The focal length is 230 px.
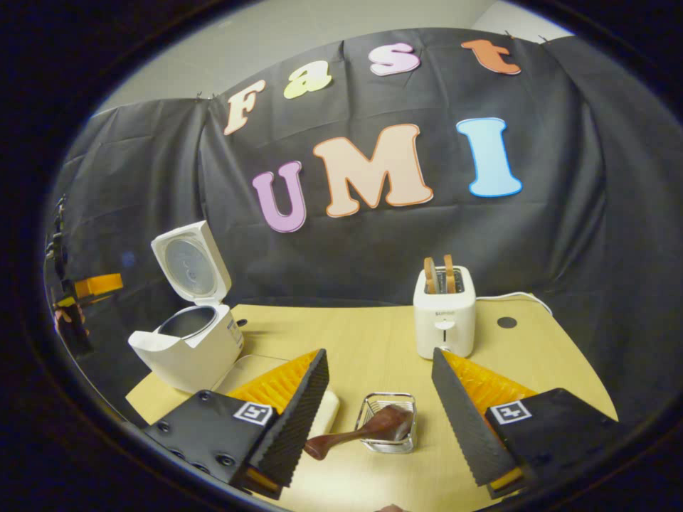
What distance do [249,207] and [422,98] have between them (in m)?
0.833

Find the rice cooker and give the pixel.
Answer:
(188, 341)

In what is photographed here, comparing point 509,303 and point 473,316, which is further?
point 509,303

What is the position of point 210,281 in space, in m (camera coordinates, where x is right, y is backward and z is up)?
(-0.373, -0.567, -0.077)

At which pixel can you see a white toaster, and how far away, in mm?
[445,316], 366 mm

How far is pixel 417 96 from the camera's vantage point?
565 mm

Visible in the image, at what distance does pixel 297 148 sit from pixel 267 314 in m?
0.709

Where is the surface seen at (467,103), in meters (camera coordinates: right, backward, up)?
(0.376, -0.505, 0.585)

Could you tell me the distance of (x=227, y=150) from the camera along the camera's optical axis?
0.911m

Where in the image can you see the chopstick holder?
[401,446]

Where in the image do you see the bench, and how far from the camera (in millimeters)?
(371, 341), 543 millimeters

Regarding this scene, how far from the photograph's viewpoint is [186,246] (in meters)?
0.519

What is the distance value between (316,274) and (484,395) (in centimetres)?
82.9

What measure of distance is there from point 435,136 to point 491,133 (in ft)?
0.611

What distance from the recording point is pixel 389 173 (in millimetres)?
672

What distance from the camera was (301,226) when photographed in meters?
0.851

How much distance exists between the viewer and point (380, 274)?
78.2 cm

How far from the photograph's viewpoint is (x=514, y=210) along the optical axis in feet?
1.701

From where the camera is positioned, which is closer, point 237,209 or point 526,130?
point 526,130

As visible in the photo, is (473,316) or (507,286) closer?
(473,316)

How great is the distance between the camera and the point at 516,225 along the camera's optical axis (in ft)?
1.714
